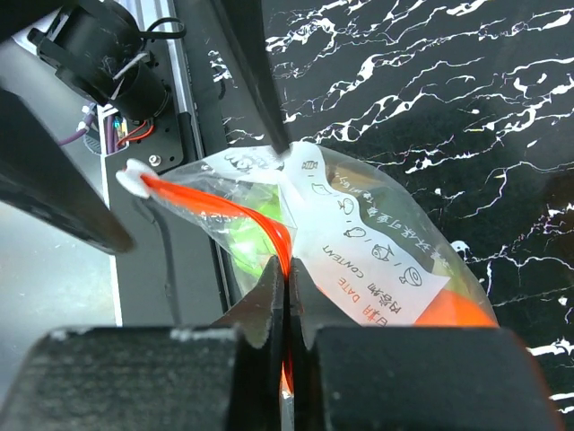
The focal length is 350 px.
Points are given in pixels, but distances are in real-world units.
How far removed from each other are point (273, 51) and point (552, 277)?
14.66 inches

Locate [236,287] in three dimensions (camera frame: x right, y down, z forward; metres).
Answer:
(-0.057, 0.072, 0.369)

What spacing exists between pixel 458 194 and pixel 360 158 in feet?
0.332

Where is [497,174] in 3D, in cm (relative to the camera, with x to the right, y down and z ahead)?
(19.4, -4.2, 32.7)

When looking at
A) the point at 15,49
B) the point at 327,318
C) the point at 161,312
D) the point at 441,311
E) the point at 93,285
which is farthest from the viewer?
the point at 15,49

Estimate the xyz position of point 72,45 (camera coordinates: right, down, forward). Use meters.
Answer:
(-0.194, -0.155, 0.309)

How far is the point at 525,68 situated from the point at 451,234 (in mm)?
183

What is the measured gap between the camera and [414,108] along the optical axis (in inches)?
14.24

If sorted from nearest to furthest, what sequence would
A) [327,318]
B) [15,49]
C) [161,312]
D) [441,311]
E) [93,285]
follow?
[327,318]
[441,311]
[161,312]
[93,285]
[15,49]

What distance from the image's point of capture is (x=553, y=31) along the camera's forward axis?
1.128 feet

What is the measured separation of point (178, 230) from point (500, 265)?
0.324 meters

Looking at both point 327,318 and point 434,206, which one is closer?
point 327,318

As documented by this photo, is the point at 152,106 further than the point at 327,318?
Yes

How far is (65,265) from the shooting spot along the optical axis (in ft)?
1.395

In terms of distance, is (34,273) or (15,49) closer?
(34,273)

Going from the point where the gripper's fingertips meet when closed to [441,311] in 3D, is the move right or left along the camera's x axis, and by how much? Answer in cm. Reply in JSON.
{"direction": "right", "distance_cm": 7.4}

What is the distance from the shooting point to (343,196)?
0.582ft

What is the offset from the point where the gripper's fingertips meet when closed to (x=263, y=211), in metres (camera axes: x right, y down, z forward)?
(-0.010, -0.023, 0.006)

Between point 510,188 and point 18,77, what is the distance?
0.677 m

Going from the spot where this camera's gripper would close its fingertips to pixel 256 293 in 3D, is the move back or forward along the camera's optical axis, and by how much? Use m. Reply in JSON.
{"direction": "back", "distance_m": 0.047}

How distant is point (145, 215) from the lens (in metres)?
0.409

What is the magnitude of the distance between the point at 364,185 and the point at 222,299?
23.2cm

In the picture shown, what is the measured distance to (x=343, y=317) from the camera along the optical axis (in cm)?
8.4

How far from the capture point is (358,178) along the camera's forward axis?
0.191 meters

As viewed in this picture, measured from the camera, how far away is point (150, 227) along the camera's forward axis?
15.92 inches

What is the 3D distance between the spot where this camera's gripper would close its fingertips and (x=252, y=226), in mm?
22

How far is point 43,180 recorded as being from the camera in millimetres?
98
